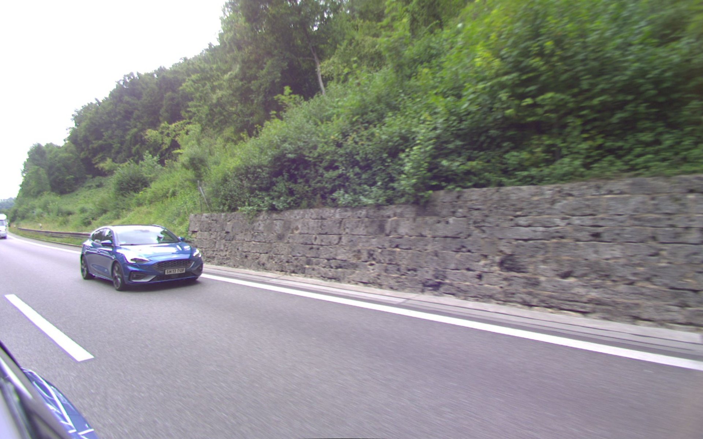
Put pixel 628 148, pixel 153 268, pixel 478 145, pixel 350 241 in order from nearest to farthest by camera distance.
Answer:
pixel 628 148, pixel 478 145, pixel 350 241, pixel 153 268

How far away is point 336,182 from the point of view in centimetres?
920

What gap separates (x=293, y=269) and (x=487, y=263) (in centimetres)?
496

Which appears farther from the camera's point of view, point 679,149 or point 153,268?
point 153,268

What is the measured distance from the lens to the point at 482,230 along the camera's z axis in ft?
21.3

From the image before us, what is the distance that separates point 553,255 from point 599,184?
4.05ft

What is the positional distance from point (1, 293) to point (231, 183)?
6.37 meters

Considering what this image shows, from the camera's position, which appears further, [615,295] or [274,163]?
[274,163]

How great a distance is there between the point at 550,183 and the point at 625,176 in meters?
1.13

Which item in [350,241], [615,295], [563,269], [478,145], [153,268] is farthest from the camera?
[153,268]

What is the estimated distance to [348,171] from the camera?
29.7ft

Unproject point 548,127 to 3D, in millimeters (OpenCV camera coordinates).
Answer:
(3542, -1537, 6385)

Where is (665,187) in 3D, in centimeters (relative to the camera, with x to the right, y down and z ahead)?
(435, -41, 497)

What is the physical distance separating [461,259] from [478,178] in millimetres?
1576

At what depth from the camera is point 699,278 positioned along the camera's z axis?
452cm

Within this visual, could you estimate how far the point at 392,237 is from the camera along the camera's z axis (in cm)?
765

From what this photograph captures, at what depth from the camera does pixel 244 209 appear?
11503 millimetres

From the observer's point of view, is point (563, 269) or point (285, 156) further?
point (285, 156)

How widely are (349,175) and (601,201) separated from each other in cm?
539

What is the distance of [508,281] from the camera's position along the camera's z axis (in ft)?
19.9

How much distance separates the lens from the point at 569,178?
597cm

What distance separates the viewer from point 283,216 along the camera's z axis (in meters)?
10.2

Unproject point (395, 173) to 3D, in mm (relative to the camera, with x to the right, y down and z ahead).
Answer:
(1193, -1037, 8776)
